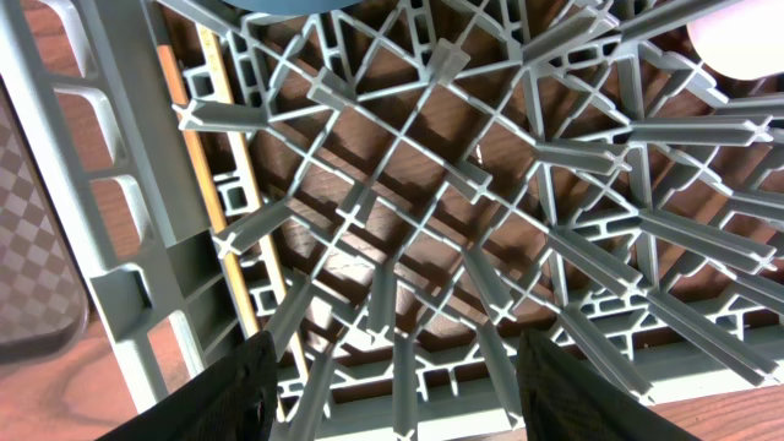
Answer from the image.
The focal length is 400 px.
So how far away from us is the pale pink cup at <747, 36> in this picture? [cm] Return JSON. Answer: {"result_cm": 18.5}
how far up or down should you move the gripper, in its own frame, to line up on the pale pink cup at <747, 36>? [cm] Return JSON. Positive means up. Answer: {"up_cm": 7.2}
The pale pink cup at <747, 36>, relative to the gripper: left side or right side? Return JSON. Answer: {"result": "right"}
